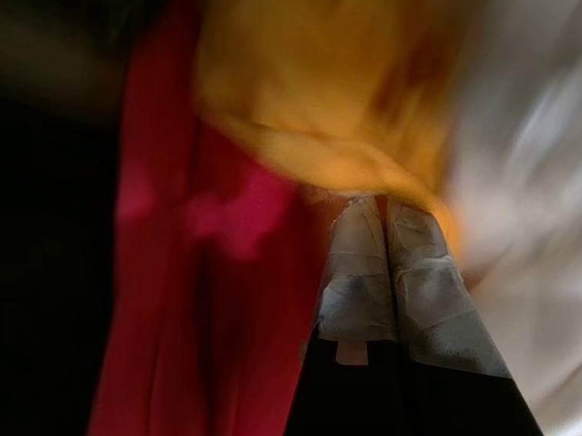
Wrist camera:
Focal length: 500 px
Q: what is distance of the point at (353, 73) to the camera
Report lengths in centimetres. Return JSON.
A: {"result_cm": 12.9}
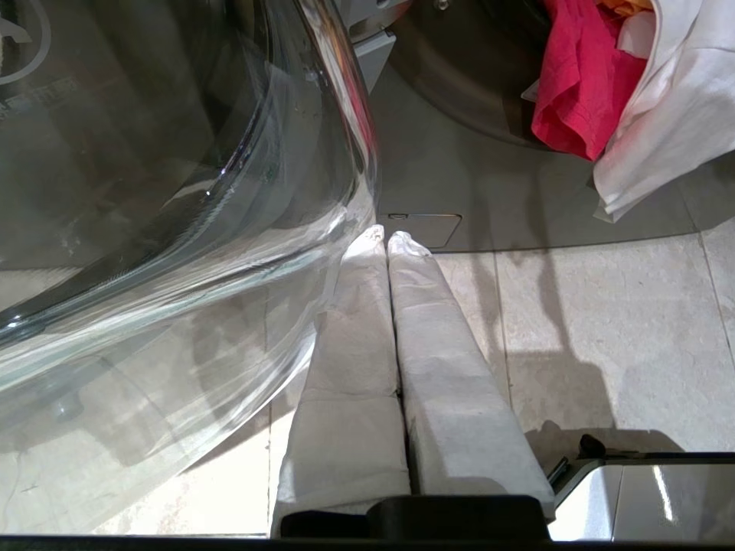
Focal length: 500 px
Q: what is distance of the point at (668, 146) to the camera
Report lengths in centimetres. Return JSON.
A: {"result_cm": 46.0}
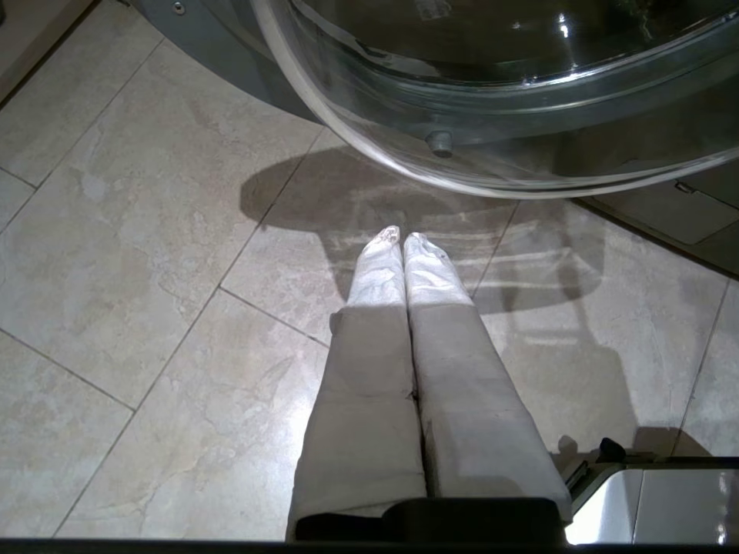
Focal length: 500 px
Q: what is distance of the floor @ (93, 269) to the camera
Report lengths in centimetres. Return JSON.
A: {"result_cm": 74.5}
